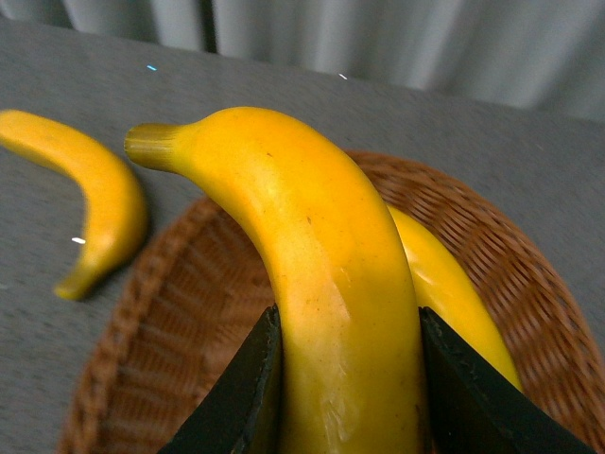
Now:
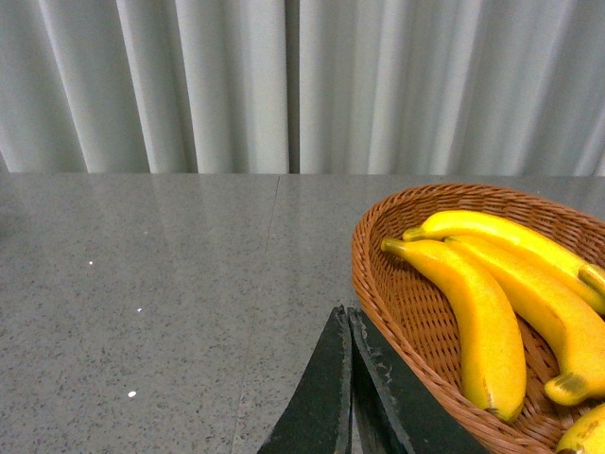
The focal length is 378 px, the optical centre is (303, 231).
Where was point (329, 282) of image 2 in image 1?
hidden
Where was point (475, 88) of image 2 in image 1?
out of view
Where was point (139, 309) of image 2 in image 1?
out of view
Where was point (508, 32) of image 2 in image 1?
out of view
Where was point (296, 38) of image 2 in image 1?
out of view
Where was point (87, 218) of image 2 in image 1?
out of view
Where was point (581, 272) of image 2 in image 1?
hidden
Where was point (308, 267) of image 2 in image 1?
hidden
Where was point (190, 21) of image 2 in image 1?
out of view
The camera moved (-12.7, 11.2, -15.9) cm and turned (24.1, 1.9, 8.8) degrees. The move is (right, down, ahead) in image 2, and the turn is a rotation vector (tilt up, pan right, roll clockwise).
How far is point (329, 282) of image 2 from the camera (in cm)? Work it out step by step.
Same point in image 1: hidden, so can't triangulate
Depth by eye: about 38.5 cm
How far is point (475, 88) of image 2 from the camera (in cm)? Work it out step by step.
Same point in image 1: out of view, so can't triangulate
Depth by eye: about 60.4 cm
